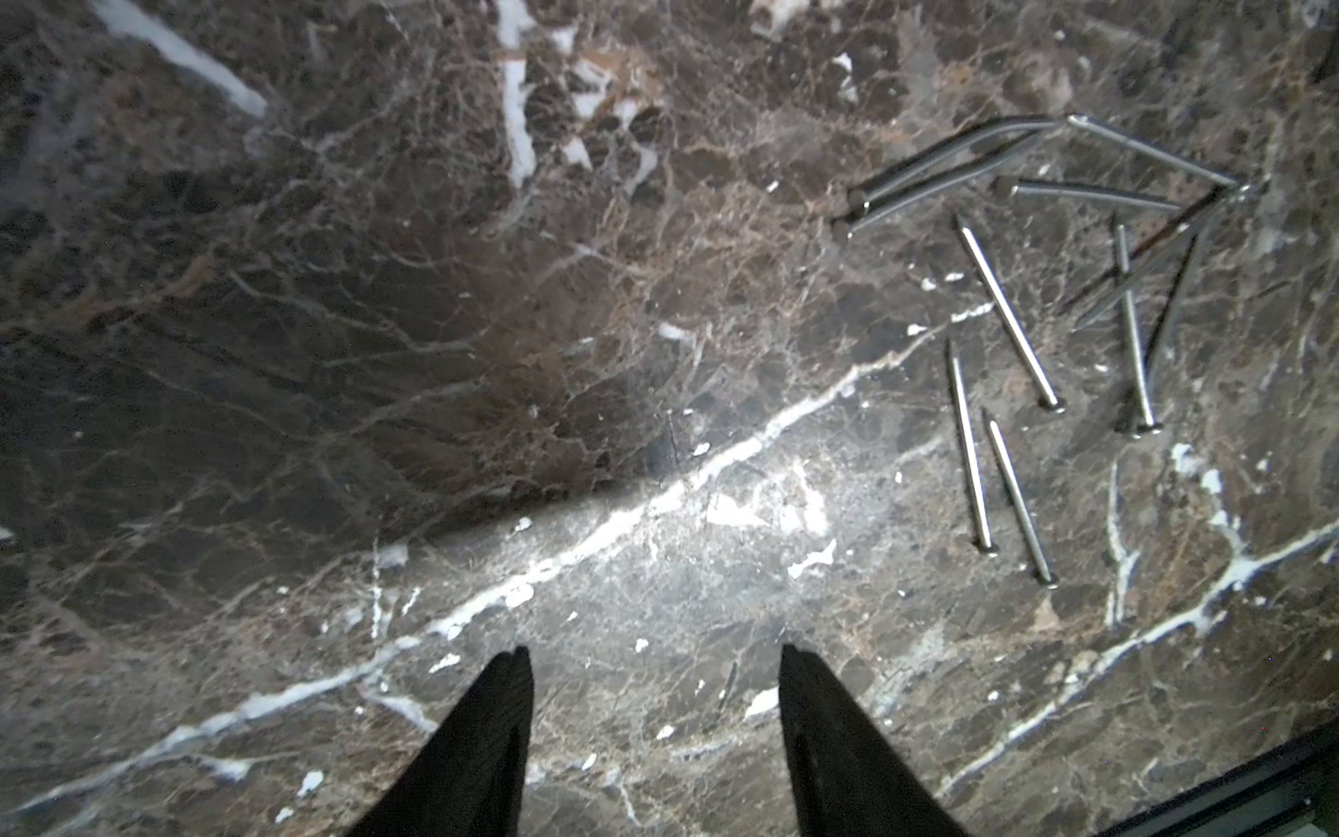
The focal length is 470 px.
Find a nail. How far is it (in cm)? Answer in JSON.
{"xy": [1053, 402], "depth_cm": 16.0}
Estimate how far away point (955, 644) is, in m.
0.179
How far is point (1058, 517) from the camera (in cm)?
17.7
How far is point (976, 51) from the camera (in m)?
0.134
